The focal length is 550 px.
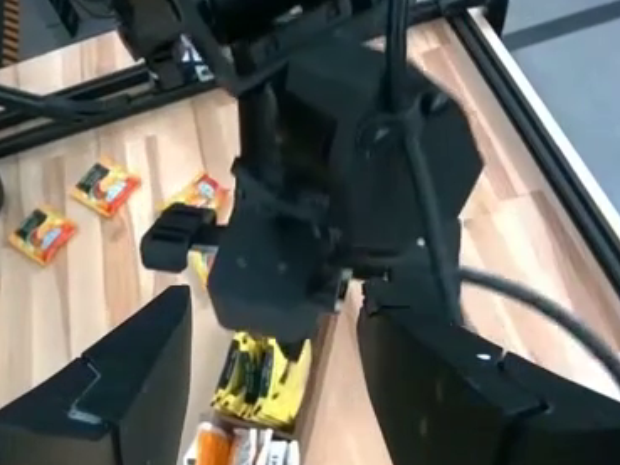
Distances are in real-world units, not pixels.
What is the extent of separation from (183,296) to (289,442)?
0.397m

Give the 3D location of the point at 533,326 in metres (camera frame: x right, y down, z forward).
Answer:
(0.203, 0.086, 0.540)

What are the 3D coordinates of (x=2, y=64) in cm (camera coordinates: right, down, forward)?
(-121.1, -66.6, 200.1)

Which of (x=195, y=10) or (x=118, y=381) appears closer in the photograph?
(x=118, y=381)

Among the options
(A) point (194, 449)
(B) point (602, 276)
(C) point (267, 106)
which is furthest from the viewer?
(B) point (602, 276)

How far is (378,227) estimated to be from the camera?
0.731 feet

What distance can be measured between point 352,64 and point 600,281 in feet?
1.449

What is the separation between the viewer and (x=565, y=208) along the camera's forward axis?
1.941ft

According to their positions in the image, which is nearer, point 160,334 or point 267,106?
point 160,334

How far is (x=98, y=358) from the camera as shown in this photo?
0.071m

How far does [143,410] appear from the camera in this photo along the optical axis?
0.216 feet

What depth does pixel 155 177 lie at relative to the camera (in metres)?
0.672

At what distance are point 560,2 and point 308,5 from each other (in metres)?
1.969

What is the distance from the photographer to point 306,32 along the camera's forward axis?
0.234 m

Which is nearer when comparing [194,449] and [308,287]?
[308,287]

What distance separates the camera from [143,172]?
67.7 centimetres

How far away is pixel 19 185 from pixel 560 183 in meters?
0.651

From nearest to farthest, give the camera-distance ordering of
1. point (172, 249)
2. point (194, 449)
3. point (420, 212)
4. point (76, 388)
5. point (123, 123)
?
1. point (76, 388)
2. point (420, 212)
3. point (172, 249)
4. point (194, 449)
5. point (123, 123)

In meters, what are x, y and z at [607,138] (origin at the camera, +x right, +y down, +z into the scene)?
(0.818, -0.264, 1.642)

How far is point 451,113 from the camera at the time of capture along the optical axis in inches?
8.27

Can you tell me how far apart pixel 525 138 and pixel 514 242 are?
0.129 m

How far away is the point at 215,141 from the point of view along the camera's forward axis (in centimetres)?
68.8

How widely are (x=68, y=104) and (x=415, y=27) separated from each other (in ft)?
1.545
